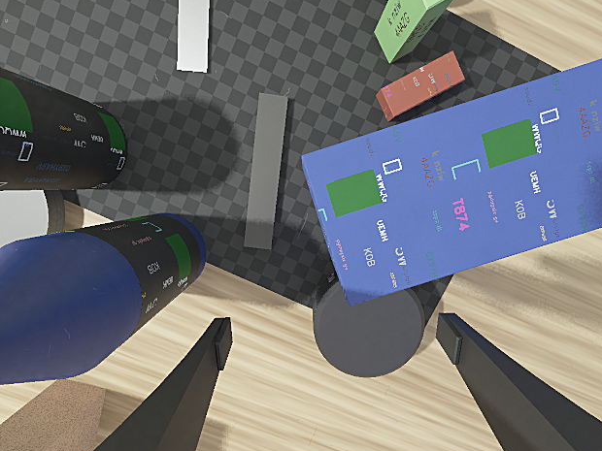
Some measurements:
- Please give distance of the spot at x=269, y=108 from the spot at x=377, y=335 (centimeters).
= 19
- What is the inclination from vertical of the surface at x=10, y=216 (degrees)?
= 90
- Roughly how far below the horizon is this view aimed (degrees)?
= 83
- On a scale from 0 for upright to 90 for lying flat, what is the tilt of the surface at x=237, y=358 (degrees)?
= 90
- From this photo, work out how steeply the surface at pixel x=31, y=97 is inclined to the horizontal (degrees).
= 90
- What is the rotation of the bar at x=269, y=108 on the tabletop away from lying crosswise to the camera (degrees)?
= 83
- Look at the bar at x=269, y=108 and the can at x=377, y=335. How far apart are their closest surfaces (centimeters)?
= 5
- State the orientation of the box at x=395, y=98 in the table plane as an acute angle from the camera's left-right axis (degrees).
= 28
